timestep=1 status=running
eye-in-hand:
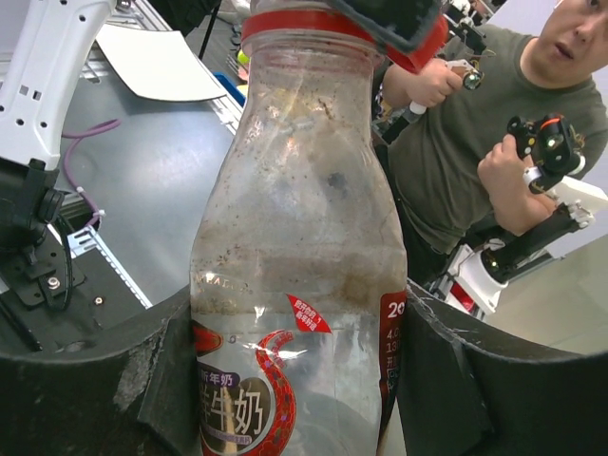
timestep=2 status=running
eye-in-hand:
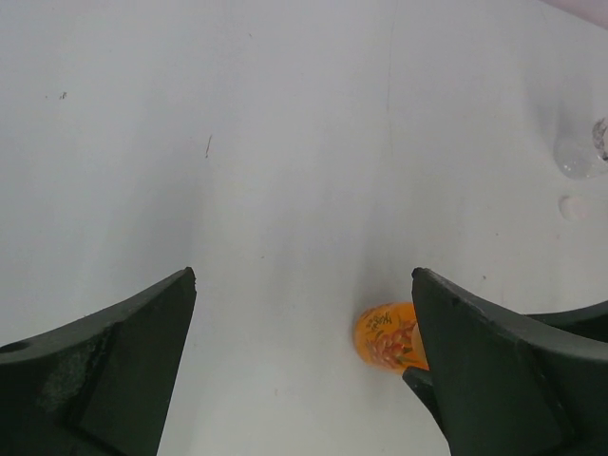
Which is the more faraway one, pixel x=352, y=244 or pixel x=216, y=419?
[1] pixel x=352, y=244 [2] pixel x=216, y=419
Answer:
[1]
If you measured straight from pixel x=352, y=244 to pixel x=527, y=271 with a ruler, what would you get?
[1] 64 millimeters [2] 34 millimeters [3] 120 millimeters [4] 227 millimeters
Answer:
[4]
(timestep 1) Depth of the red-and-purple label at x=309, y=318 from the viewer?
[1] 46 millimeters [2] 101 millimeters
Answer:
[2]
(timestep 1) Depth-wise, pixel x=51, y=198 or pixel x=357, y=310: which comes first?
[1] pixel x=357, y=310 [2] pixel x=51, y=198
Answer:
[1]
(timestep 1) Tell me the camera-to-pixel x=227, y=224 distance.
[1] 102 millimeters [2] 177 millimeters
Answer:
[1]
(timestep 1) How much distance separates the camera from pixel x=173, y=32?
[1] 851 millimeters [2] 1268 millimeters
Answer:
[1]
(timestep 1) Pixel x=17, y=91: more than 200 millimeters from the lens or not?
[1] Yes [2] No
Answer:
[1]
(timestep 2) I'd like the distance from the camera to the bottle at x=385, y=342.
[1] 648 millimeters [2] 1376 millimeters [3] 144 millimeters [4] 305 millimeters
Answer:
[4]
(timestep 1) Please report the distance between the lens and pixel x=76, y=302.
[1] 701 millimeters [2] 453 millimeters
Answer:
[2]
